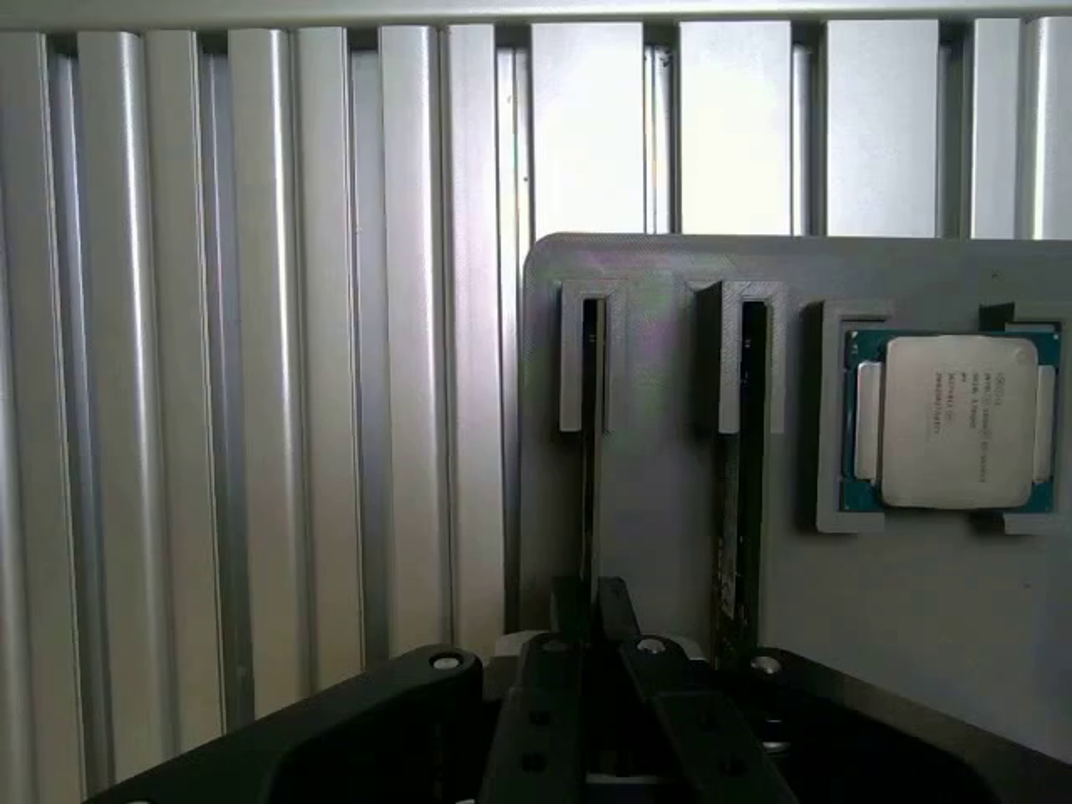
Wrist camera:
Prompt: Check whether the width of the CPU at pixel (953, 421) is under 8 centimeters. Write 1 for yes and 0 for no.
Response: 1

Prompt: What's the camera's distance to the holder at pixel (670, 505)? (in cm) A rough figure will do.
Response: 17 centimeters

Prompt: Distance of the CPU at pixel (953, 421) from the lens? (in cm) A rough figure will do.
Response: 16 centimeters

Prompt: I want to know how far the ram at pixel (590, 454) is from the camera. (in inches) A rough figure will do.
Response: 6 inches

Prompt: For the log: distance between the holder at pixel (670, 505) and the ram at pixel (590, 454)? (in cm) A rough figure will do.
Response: 3 centimeters

